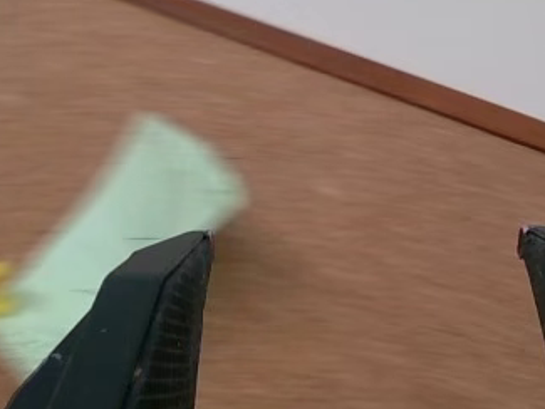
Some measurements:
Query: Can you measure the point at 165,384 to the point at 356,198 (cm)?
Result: The point at 165,384 and the point at 356,198 are 14.8 centimeters apart.
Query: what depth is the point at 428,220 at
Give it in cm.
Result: The point at 428,220 is at a depth of 21.0 centimeters.
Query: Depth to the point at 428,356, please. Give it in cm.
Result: The range from the camera to the point at 428,356 is 17.3 centimeters.
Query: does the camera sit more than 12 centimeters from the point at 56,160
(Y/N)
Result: Y
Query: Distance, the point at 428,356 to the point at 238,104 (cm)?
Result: The point at 238,104 lies at a distance from the point at 428,356 of about 11.9 centimeters.
